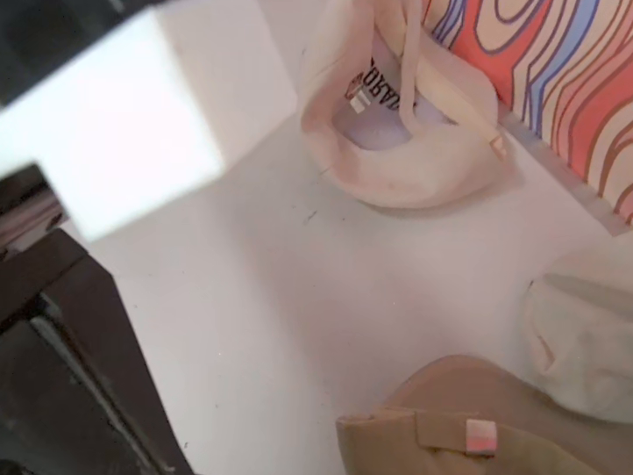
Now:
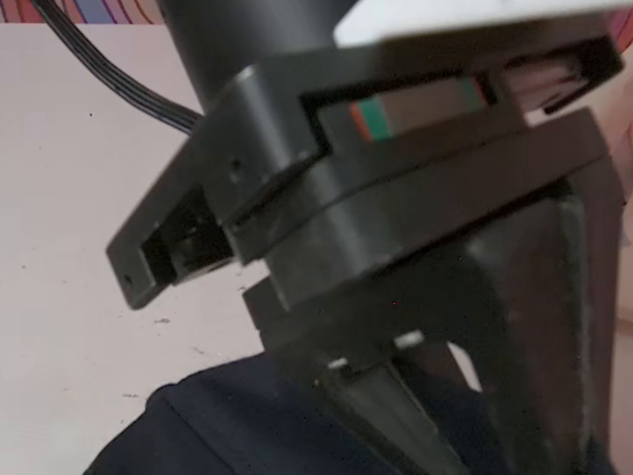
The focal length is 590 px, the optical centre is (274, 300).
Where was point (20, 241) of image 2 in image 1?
out of view
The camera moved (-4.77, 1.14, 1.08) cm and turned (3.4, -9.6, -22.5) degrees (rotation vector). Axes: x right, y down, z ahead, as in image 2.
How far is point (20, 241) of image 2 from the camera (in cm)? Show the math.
In image 1: out of view, so can't triangulate
Depth: about 44.1 cm
